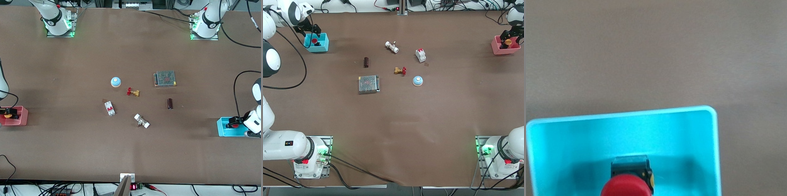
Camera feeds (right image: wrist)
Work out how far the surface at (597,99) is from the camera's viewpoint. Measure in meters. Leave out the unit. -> 0.246
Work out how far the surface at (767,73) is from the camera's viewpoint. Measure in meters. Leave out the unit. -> 0.254
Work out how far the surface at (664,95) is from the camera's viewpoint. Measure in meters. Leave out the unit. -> 0.249
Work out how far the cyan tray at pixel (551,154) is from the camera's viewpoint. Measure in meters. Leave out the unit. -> 0.204
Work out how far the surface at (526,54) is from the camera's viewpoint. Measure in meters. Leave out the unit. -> 0.243
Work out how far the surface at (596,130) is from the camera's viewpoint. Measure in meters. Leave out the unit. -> 0.249
